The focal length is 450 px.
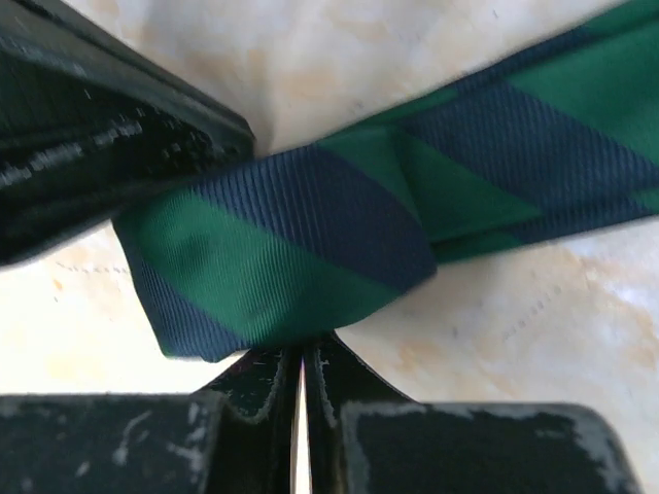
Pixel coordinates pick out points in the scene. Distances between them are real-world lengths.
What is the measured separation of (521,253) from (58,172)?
12.1cm

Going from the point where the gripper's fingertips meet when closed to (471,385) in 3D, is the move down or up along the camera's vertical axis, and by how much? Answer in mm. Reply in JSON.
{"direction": "down", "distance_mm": 21}

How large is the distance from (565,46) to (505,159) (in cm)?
2.8

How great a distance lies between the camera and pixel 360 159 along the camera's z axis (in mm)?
99

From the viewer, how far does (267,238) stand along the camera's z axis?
91mm

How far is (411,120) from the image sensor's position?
0.384ft

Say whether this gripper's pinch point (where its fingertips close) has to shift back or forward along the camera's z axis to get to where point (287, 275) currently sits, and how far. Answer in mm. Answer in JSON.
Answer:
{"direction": "back", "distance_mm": 57}

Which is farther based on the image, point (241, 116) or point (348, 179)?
point (241, 116)

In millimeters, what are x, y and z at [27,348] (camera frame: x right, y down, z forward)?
(-157, 53, 224)

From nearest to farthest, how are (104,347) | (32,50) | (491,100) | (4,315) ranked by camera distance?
(32,50) < (491,100) < (104,347) < (4,315)

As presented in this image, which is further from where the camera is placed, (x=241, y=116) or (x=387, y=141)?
(x=241, y=116)

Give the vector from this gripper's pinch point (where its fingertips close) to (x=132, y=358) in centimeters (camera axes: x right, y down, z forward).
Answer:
(-7.9, 2.8, 4.5)

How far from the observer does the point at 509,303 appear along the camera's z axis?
4.96 inches

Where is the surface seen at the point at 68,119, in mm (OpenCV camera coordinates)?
(-60, -29, 100)

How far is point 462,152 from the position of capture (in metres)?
0.11

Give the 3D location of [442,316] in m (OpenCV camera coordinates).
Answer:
(0.034, 0.021, 0.134)

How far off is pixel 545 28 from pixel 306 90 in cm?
6.4

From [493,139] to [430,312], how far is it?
0.05 meters

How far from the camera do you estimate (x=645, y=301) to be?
0.371 ft

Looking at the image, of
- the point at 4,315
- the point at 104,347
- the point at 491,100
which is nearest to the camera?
the point at 491,100

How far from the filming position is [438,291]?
13.3 centimetres

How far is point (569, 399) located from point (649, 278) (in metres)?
0.04

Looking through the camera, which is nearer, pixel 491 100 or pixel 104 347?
pixel 491 100

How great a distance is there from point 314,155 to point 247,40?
6.5 cm

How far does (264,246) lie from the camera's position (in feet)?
0.30

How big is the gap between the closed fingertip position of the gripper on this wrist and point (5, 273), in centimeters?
16.6

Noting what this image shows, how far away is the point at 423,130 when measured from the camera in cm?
11.4
